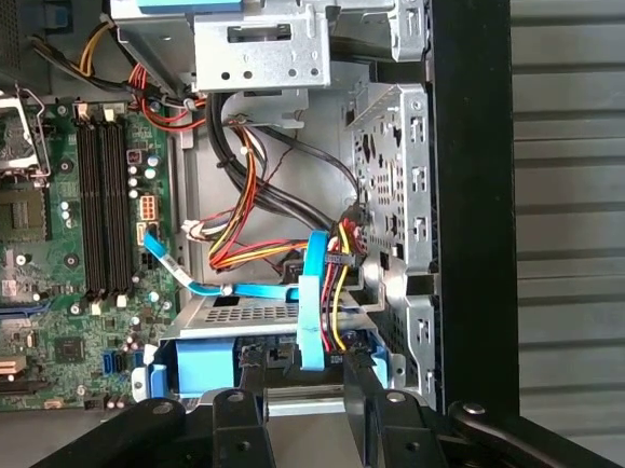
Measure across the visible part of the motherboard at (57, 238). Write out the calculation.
Physical span: about 24.3 cm
Opposite edges: (57, 104), (57, 408)
Span in the image = 408 - 104 = 304 px
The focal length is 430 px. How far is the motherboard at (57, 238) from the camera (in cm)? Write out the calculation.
Distance from the camera = focal length * physical span / span in the image = 430 * 24.3 / 304 = 34.4 cm
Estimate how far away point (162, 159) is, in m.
0.339
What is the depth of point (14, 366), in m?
0.328
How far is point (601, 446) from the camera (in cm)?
37.8
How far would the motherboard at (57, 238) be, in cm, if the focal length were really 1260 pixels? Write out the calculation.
Distance from the camera = focal length * physical span / span in the image = 1260 * 24.3 / 304 = 100.7 cm
